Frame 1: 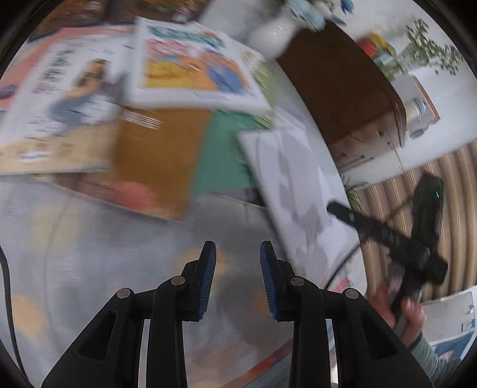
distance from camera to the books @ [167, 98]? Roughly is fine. Estimated at 145 mm.
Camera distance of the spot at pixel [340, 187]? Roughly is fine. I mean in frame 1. It's about 382 mm away.
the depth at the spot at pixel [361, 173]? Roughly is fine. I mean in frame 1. Estimated at 1310 mm.
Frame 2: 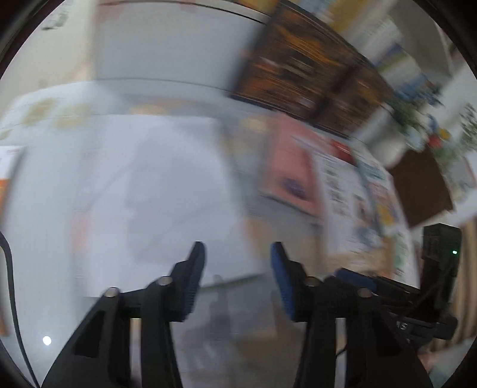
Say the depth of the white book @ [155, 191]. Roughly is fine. Around 186 mm.
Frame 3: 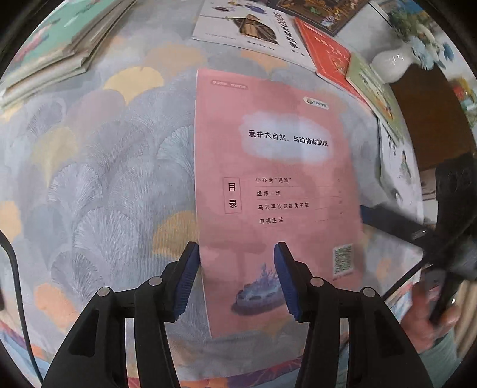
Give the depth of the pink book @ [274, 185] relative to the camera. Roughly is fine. I'd estimate 139 mm.
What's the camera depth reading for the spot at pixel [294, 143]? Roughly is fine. 152 mm, roughly.
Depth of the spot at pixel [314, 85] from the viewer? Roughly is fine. It's 178 mm away.
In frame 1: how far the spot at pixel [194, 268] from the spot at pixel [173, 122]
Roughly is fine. Looks like 133 mm.
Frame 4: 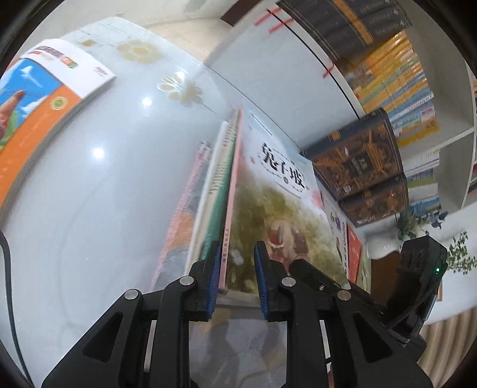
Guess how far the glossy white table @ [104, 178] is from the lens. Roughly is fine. The depth is 134 mm.
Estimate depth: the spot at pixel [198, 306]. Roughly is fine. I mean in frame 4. Looks like 66 mm.
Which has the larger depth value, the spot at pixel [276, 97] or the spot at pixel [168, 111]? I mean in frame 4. The spot at pixel [276, 97] is the farther one.
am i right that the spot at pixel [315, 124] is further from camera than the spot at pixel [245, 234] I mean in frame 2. Yep.
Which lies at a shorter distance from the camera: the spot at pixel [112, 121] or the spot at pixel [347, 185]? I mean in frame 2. The nearer one is the spot at pixel [112, 121].
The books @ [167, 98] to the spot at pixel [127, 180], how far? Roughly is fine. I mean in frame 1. It comes to 84 mm.
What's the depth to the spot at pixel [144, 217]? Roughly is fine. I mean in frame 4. Around 150 mm.
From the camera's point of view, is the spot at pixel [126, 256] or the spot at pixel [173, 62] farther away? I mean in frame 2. The spot at pixel [173, 62].
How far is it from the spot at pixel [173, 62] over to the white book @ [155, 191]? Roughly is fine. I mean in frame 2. Looks like 260 mm.
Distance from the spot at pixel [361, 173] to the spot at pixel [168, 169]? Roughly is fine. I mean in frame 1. I get 1636 mm.
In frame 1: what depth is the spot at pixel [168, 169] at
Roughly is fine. About 145 mm.
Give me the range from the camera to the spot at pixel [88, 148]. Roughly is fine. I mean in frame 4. Maybe 128 mm.
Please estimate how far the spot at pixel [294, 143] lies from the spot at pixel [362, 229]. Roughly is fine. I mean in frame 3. 125 mm
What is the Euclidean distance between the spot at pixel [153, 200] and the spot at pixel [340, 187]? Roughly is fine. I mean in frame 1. Roughly 398 mm in a straight line.
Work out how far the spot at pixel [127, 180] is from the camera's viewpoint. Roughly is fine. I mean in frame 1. The spot at pixel [127, 180] sits about 127 mm away.
